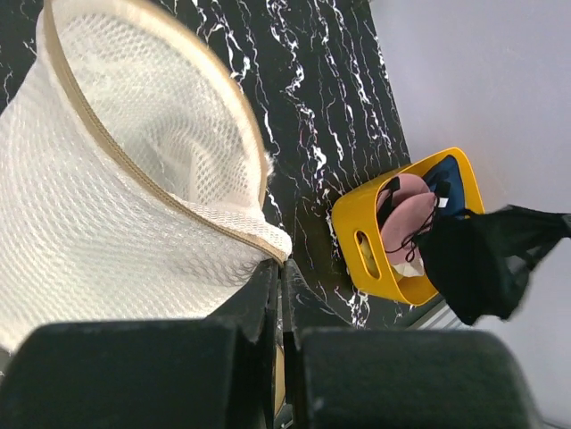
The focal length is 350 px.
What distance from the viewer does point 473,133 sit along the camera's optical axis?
704 millimetres

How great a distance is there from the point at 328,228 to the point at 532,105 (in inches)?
16.85

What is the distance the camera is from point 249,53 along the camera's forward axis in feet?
1.800

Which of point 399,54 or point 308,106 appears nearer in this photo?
point 308,106

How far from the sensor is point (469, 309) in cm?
46.9

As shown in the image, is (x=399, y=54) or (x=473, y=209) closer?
(x=473, y=209)

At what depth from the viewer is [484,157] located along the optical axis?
0.701 metres

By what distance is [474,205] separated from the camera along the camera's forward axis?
2.273ft

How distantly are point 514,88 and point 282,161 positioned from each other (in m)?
0.453

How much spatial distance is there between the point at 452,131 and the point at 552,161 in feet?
0.619

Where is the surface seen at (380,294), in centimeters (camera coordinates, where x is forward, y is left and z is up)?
(56.5, -15.2, -12.4)

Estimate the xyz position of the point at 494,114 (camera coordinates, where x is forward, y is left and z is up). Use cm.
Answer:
(66.6, -40.2, 19.9)

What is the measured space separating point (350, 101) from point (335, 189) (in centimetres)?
18.3

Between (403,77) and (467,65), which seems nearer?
(467,65)

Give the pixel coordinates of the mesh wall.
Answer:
[107,188]

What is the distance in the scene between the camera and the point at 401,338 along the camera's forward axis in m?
0.034

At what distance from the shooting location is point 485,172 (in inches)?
27.88

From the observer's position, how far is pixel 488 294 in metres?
0.438
